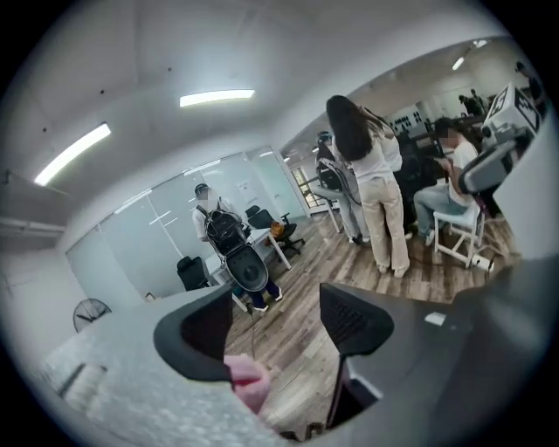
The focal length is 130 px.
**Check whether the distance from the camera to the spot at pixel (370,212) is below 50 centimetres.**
no

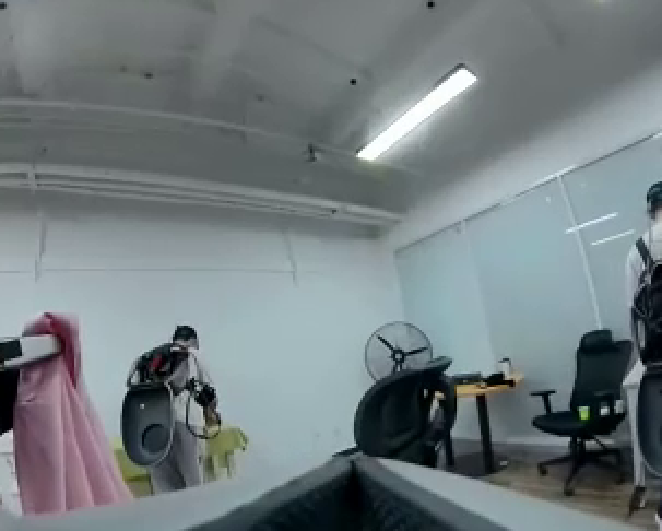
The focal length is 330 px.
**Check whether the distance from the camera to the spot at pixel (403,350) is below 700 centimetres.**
yes

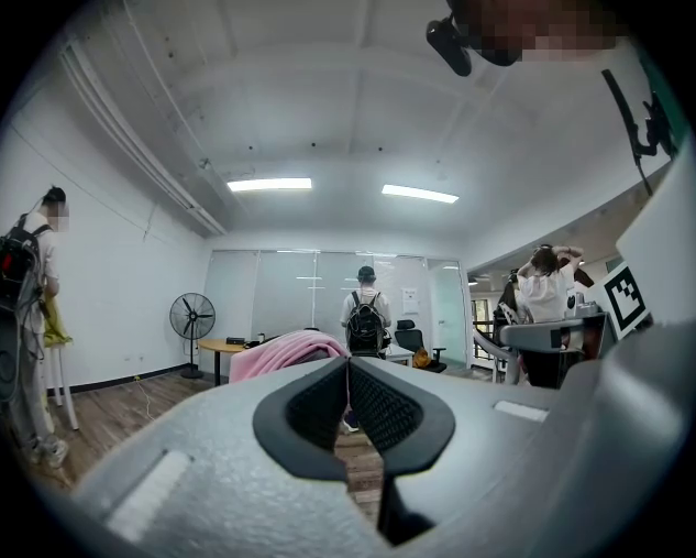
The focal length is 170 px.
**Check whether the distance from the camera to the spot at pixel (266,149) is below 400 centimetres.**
yes

